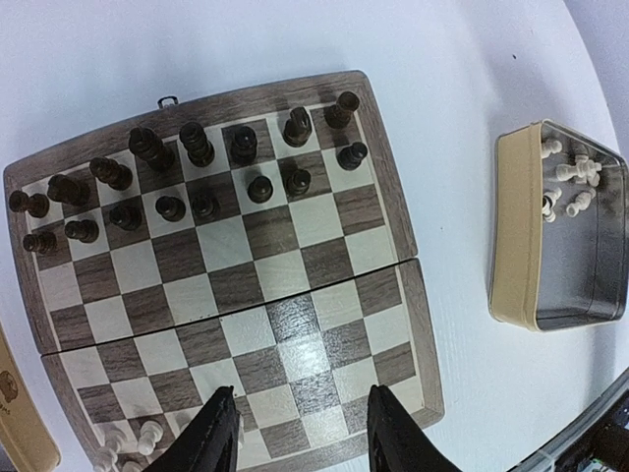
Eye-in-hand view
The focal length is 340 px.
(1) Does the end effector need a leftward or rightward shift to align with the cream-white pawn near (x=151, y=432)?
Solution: Left
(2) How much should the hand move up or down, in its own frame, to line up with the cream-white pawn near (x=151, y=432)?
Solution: Down by 116 mm
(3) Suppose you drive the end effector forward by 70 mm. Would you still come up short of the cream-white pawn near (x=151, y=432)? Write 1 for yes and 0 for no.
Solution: 0
